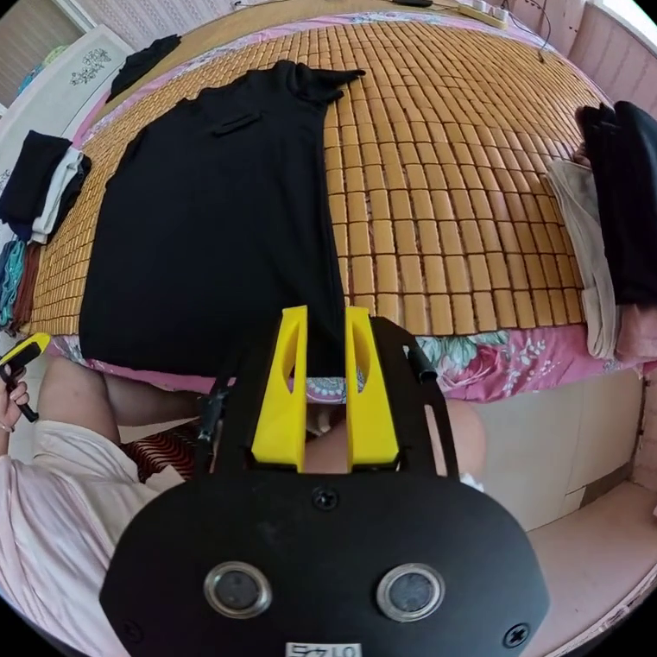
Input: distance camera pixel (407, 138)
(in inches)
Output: Approximately 9.1 inches
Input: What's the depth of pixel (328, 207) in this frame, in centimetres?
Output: Approximately 23.4 centimetres
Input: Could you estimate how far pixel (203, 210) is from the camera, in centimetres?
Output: Approximately 26.7 centimetres
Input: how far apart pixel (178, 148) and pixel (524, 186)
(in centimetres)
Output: Approximately 53.7 centimetres
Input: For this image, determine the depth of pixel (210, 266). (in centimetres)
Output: Approximately 25.5 centimetres
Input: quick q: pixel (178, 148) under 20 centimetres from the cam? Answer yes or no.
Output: No
